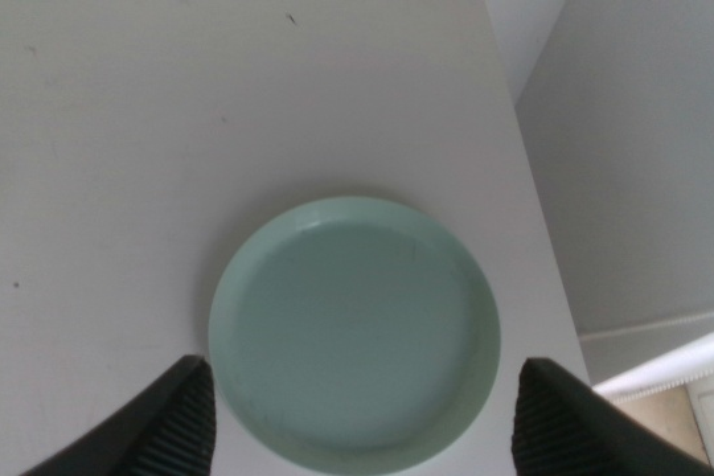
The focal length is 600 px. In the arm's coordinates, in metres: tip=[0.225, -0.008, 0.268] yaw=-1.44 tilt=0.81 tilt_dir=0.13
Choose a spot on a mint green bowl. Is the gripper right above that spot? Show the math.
Mint green bowl: at (356, 335)
Where the gripper would land: below the image
Offset right in the image ≈ 0.007 m
Offset up in the image ≈ 0.091 m
Image right, in the arm's axes = (cos(yaw), sin(yaw)) = (cos(-1.44), sin(-1.44)) = (0.130, -0.991)
Image up, in the arm's axes = (-sin(yaw), cos(yaw)) = (0.991, 0.130)
Move = offset right * image right + offset up * image up = 0.007 * (0.130, -0.991) + 0.091 * (0.991, 0.130) = (0.091, 0.005) m
New position = tip + move = (0.225, -0.008) + (0.091, 0.005) = (0.316, -0.003) m
Length of the move = sqrt(0.091^2 + 0.005^2) = 0.091 m
Lined up (within 0.02 m)? 0.091 >= 0.02, so no
